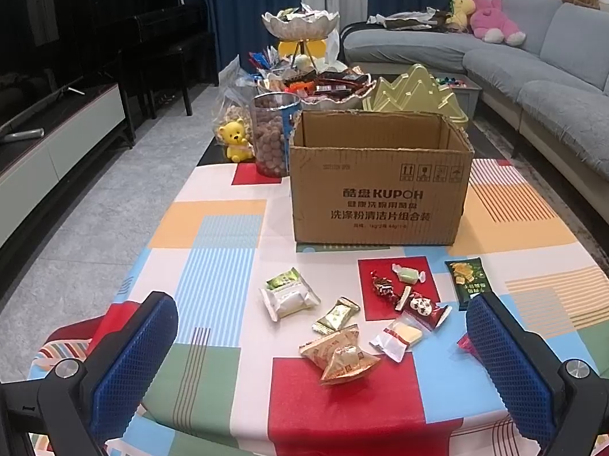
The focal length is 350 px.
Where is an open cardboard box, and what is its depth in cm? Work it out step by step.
Pixel: (381, 183)
Edge pixels: (290, 177), (469, 177)
Apparent size = 469 - 290 = 179 px
Physical size ≈ 22.9 cm
Distance from the camera = focal length * physical size / apparent size = 350 * 22.9 / 179 = 44.8 cm
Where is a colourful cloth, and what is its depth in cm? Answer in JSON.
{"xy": [223, 241], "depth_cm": 51.9}
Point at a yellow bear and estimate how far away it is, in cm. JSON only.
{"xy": [237, 143], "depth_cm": 71.6}
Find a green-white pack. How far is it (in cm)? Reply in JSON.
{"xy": [289, 293], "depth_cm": 39.5}
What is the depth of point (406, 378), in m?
0.324
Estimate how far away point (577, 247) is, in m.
0.467
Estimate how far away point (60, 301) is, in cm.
88.0
